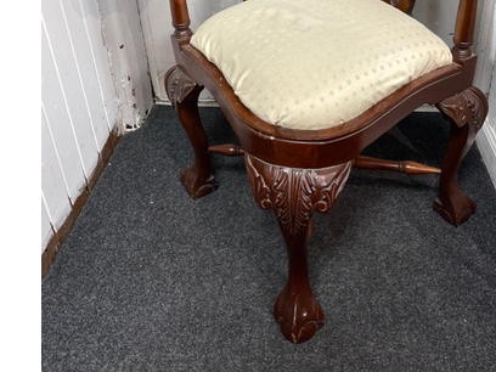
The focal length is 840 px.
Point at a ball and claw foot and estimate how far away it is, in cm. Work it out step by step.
Position in the image: (298, 315)
Edge pixels: (287, 285), (306, 341)
Span in the image = √((306 - 287)² + (341 - 285)²) = 59 px
True span ≈ 10.0 cm
Distance from the camera = focal length × true span / span in the image = 840 × 10.0 / 59 = 142.4 cm
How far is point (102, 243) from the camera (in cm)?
161.7
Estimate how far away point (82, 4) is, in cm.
169.2
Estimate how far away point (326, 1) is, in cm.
147.8
